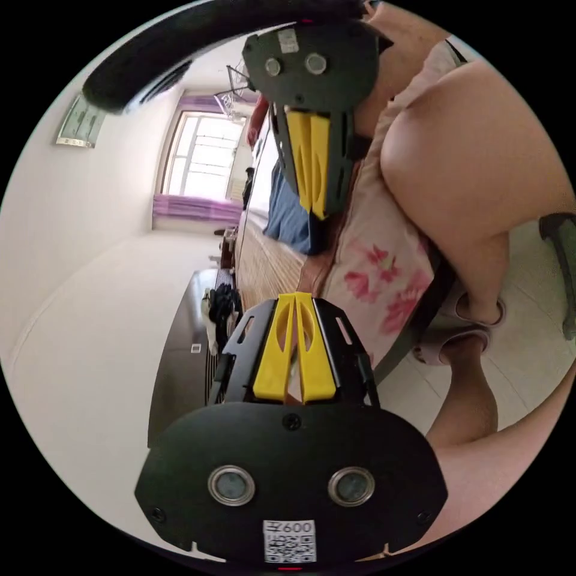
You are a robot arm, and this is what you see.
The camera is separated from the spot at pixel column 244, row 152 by 3556mm.
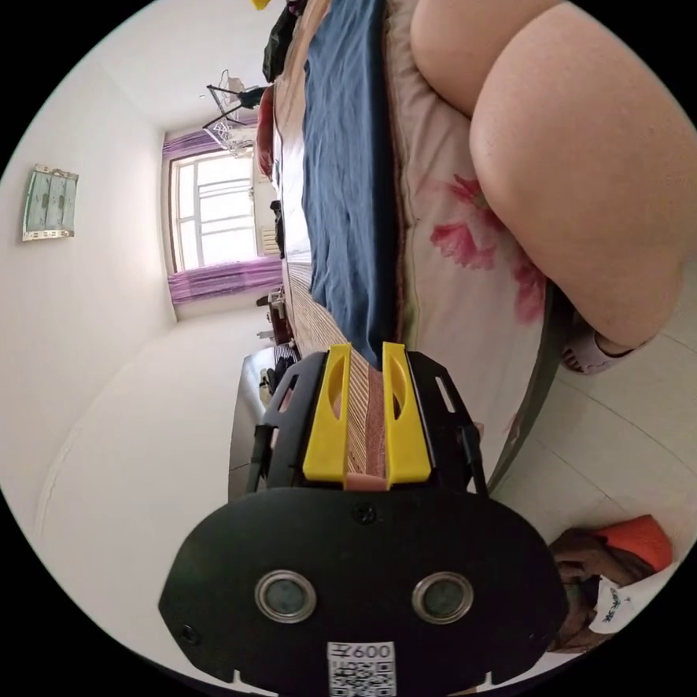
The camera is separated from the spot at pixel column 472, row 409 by 288mm.
